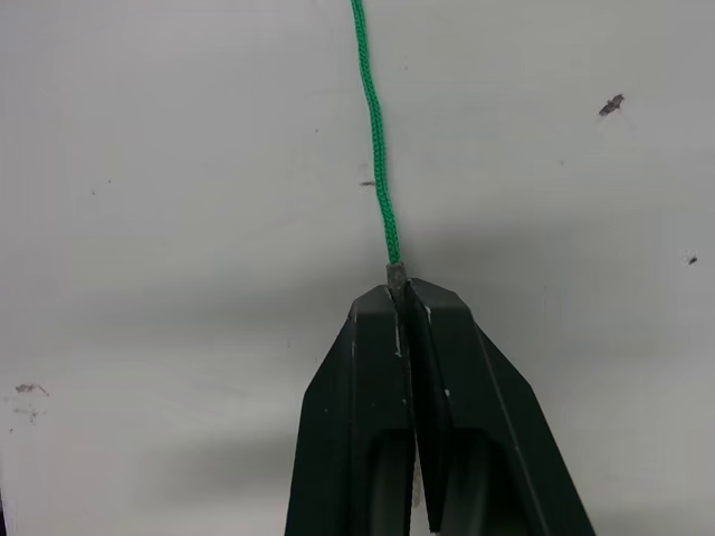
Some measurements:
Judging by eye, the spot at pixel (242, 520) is 96 millimetres from the camera.
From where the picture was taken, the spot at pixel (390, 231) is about 101 millimetres away.
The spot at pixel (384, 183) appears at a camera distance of 102 millimetres.
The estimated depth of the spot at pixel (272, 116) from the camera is 106 millimetres.
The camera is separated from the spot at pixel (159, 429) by 100 millimetres.
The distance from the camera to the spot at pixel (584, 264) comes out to 99 millimetres.
